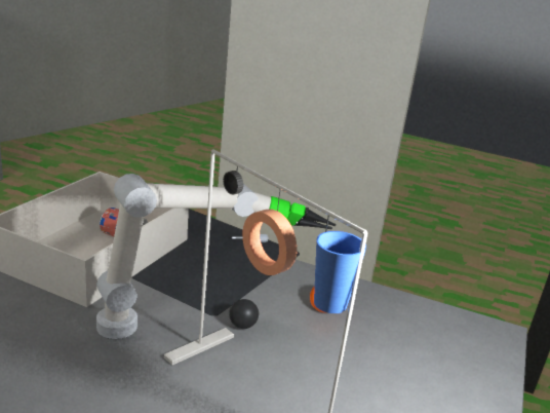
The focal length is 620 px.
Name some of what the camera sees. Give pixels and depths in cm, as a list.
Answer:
- cap (233, 182): 110.3 cm
- cup (336, 269): 91.1 cm
- ball (243, 313): 135.6 cm

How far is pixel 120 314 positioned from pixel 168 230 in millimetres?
367

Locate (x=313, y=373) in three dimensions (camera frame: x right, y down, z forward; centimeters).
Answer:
(8.0, 34.7, 127.9)

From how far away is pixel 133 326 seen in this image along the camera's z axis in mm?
1328

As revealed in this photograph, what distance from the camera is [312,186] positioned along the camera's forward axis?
9.752ft

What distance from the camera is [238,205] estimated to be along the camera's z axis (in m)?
1.46

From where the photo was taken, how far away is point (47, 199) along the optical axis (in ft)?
5.35

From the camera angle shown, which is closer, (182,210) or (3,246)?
(3,246)

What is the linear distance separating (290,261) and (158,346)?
1.458 ft

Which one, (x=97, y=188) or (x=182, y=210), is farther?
(x=97, y=188)

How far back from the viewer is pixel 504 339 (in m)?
1.46

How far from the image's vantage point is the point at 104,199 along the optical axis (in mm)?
1818

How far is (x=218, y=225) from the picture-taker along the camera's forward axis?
183.4 centimetres

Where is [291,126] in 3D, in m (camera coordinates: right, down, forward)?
(0.079, -0.369, 2.903)

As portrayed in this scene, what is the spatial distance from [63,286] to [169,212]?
0.33 meters

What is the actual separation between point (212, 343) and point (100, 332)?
9.37 inches

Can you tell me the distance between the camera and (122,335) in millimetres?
1312
